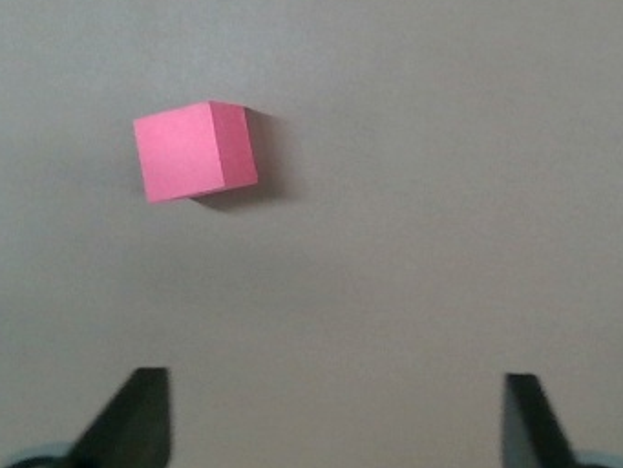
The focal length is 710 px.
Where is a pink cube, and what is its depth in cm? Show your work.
Position in the image: (194, 147)
Edge pixels: (141, 160), (248, 139)
Span in the image = √((248 - 141)² + (160 - 139)²) = 109 px
Real span ≈ 7.5 cm
Depth = focal length · real span / span in the image = 710 · 7.5 / 109 = 48.9 cm
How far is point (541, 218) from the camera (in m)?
0.485
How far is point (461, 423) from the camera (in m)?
0.497
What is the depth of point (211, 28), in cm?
53.8
